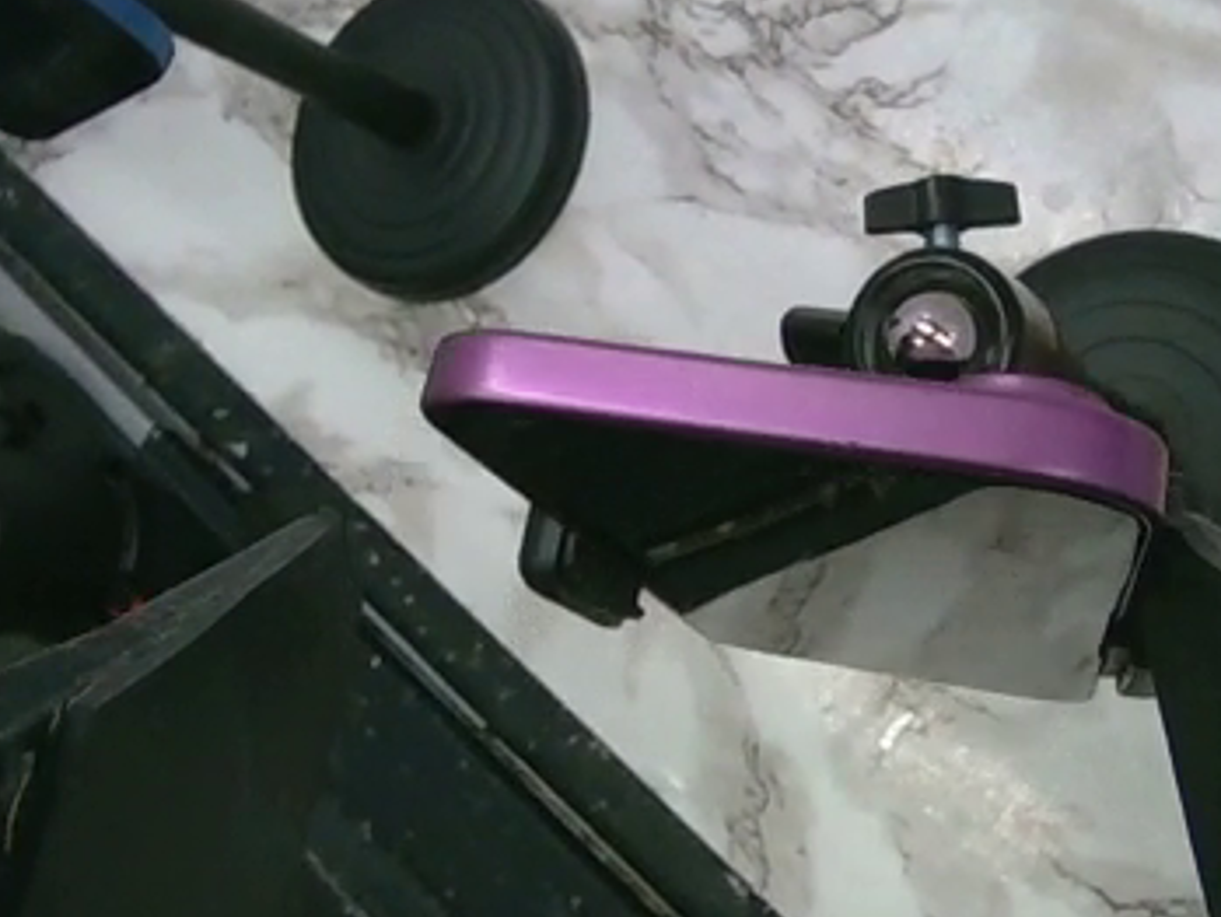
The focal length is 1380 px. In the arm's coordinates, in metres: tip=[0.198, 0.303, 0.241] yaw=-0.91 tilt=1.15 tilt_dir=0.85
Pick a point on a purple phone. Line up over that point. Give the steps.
Purple phone: pixel (792, 428)
Going straight down, the gripper lands at: (769, 559)
Error right in the image ≈ 0.015 m
Error up in the image ≈ 0.009 m
Image right, in the arm's axes = (cos(yaw), sin(yaw)) = (cos(-0.91), sin(-0.91)) = (0.614, -0.790)
Image up, in the arm's axes = (-sin(yaw), cos(yaw)) = (0.790, 0.614)
Move = error right × image right + error up × image up = 0.015 × (0.614, -0.790) + 0.009 × (0.790, 0.614) = (0.016, -0.006) m
New position = tip + move = (0.198, 0.303) + (0.016, -0.006) = (0.214, 0.297) m
Length of the move = √(0.016² + (-0.006)²) = 0.017 m
Lined up before moving (within 0.02 m)? 0.017 < 0.02, so yes
